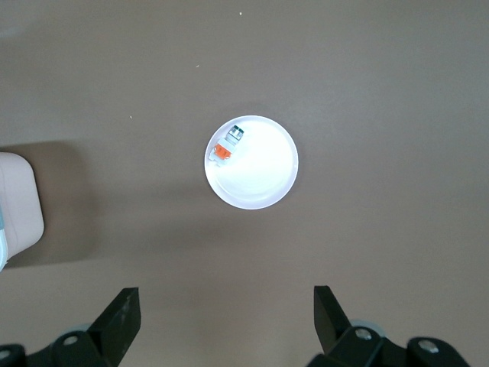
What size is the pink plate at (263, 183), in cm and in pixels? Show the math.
True span ≈ 18.7 cm
Edge pixels: (251, 115), (251, 209)
Span in pixels = 209 - 115 = 94 px
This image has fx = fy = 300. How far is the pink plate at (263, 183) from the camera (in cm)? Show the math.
Depth = focal length × true span / span in pixels = 300 × 18.7 / 94 = 59.7 cm
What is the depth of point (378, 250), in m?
0.618
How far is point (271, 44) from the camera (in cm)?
57.0
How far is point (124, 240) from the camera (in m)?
0.628
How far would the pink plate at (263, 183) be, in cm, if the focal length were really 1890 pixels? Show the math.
Depth = focal length × true span / span in pixels = 1890 × 18.7 / 94 = 376.0 cm
